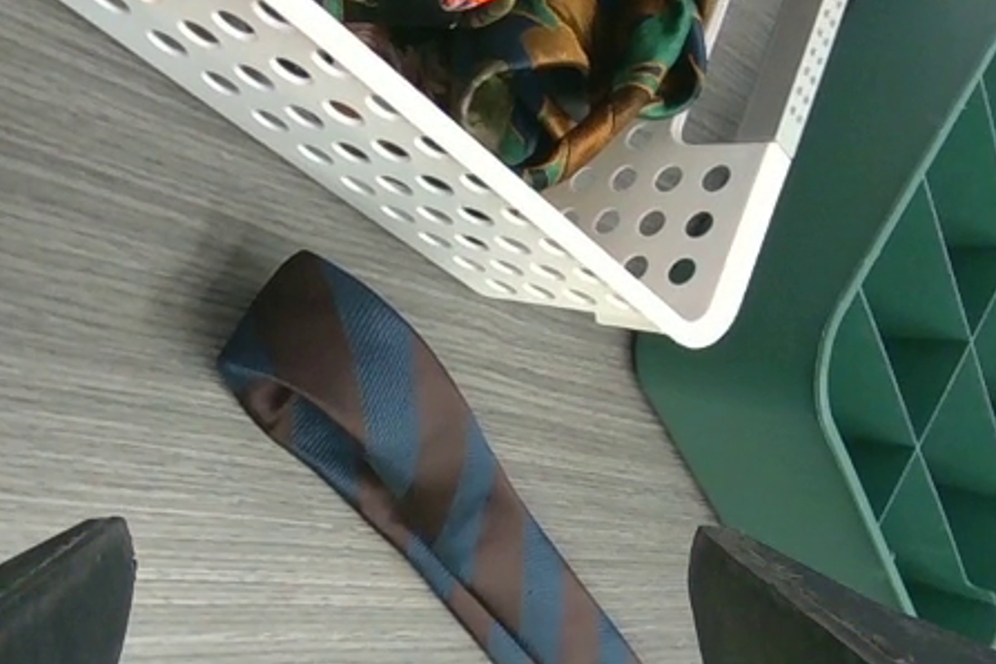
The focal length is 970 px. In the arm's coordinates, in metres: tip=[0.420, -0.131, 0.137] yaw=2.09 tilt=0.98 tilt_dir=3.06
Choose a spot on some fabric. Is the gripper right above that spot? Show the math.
Fabric: pixel (342, 384)
Spot straight below the gripper: (98, 448)
Gap right in the picture ≈ 0.045 m
Gap up in the picture ≈ 0.017 m
Picture right, in the arm's axes = (cos(yaw), sin(yaw)) = (cos(2.09), sin(2.09)) = (-0.496, 0.868)
Picture up, in the arm's axes = (-sin(yaw), cos(yaw)) = (-0.868, -0.496)
Move = gap right * picture right + gap up * picture up = 0.045 * (-0.496, 0.868) + 0.017 * (-0.868, -0.496) = (-0.037, 0.031) m
New position = tip + move = (0.420, -0.131) + (-0.037, 0.031) = (0.383, -0.100) m
Distance to move = sqrt((-0.037)^2 + 0.031^2) = 0.048 m
Lined up (within 0.02 m)? 0.048 >= 0.02, so no
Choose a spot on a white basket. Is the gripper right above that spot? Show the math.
White basket: pixel (484, 228)
Spot straight below the gripper: (98, 448)
Gap right in the picture ≈ 0.080 m
Gap up in the picture ≈ 0.055 m
Picture right, in the arm's axes = (cos(yaw), sin(yaw)) = (cos(2.09), sin(2.09)) = (-0.496, 0.868)
Picture up, in the arm's axes = (-sin(yaw), cos(yaw)) = (-0.868, -0.496)
Move = gap right * picture right + gap up * picture up = 0.080 * (-0.496, 0.868) + 0.055 * (-0.868, -0.496) = (-0.087, 0.042) m
New position = tip + move = (0.420, -0.131) + (-0.087, 0.042) = (0.333, -0.089) m
Distance to move = sqrt((-0.087)^2 + 0.042^2) = 0.097 m
Lined up (within 0.02 m)? 0.097 >= 0.02, so no
